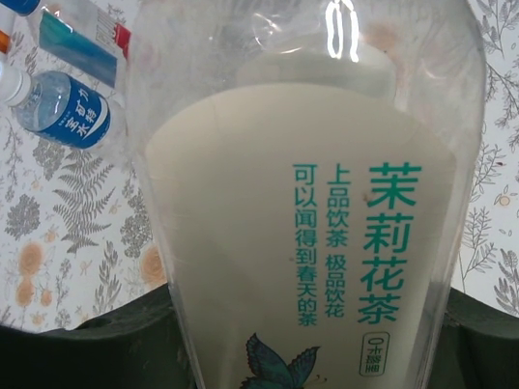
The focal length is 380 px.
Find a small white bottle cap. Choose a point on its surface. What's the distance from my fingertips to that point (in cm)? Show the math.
Where the fingertips would meet: at (308, 253), depth ≈ 14.9 cm
Small white bottle cap: at (15, 81), depth ≈ 29.9 cm
Ahead = object depth - fingertip depth = 29.9 - 14.9 = 15.0 cm
Right of the fingertips ≈ -23.2 cm
Down from the fingertips ≈ -11.8 cm
Total distance = √(ahead² + right² + down²) = √(15.0² + (-23.2)² + (-11.8)²) = 30.0 cm
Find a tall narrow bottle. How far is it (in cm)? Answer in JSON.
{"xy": [305, 117], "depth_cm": 4.8}
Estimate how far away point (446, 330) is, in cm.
7.2
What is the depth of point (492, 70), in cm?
32.2
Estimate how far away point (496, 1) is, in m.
0.331
